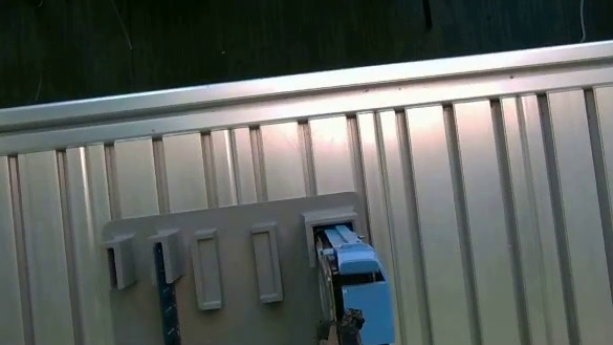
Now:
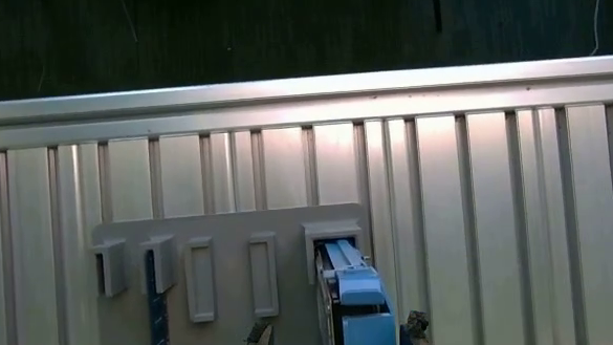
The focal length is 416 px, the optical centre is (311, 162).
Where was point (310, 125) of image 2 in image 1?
[306, 119]
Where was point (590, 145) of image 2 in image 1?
[572, 128]
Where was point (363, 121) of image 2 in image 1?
[355, 113]
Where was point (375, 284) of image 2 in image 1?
[370, 255]
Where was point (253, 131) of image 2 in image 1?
[251, 127]
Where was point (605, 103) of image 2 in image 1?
[583, 88]
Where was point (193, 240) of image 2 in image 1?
[198, 232]
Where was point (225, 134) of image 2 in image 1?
[225, 131]
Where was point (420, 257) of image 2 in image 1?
[415, 241]
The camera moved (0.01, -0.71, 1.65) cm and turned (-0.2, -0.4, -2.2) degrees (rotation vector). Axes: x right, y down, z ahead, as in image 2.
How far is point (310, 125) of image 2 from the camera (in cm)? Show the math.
Match in image 1: (306, 119)
Lens distortion: small
Without the rotation = (306, 119) rotated by (0.2, 0.4, 2.2) degrees = (311, 117)
Parallax in y = 117 − 125 = -8 px, too small to triangulate
Depth by eye ≈ 32.2 cm
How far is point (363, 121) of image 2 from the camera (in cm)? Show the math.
Match in image 1: (355, 113)
Lens distortion: small
Without the rotation = (355, 113) rotated by (0.2, 0.4, 2.2) degrees = (360, 113)
Parallax in y = 113 − 121 = -8 px, too small to triangulate
Depth by eye ≈ 32.1 cm
